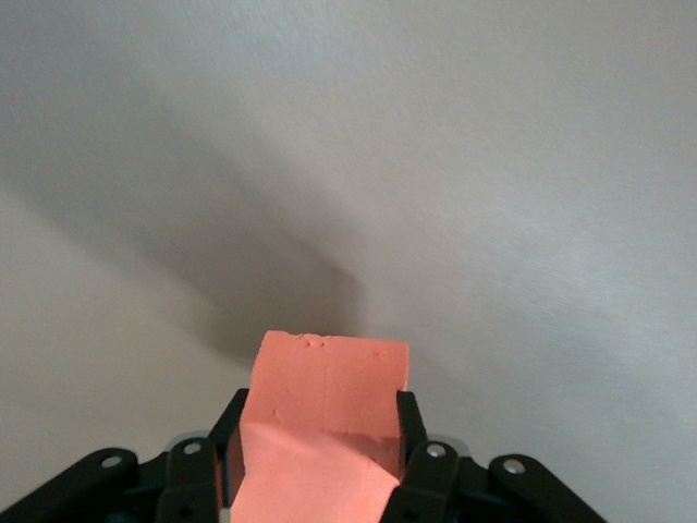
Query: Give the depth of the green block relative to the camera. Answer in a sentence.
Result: I don't see a green block.
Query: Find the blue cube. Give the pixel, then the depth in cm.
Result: I don't see the blue cube anywhere in the frame.
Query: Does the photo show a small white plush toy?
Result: Nope.
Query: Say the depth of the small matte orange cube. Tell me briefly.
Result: Estimated at 13.4 cm.
